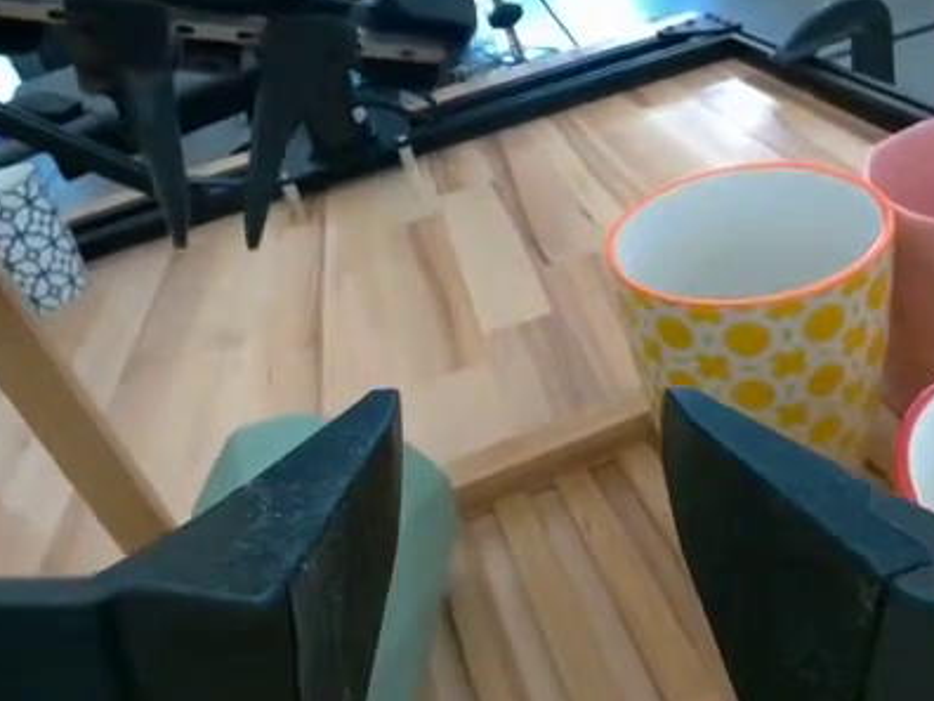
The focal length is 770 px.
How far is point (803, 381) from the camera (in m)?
0.220
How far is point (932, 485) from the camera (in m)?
0.152
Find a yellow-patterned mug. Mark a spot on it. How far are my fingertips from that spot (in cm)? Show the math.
Where the fingertips would meet: at (540, 418), depth ≈ 10.9 cm
Yellow-patterned mug: at (748, 253), depth ≈ 26.4 cm
Forward = object depth - fingertip depth = 26.4 - 10.9 = 15.5 cm
Right of the fingertips ≈ 8.7 cm
Down from the fingertips ≈ -3.0 cm
Distance = √(forward² + right² + down²) = √(15.5² + 8.7² + (-3.0)²) = 18.0 cm
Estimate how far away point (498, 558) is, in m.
0.291
